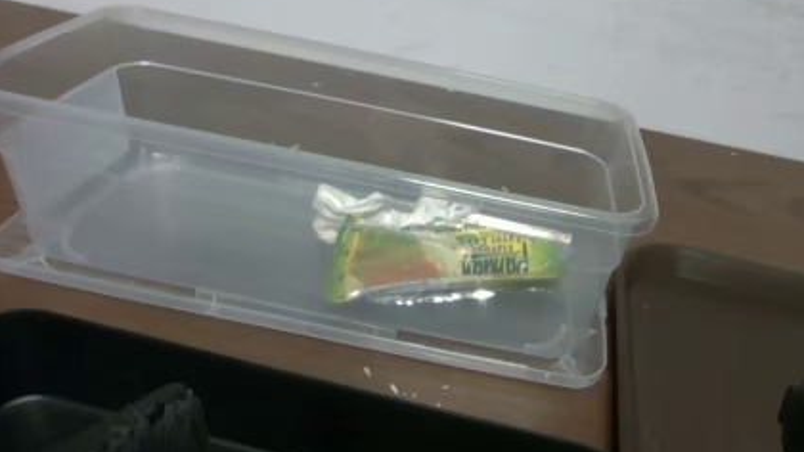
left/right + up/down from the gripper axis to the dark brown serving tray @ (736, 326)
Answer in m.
0.151 m right; 0.169 m down
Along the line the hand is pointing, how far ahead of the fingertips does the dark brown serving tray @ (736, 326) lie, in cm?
23.8 cm
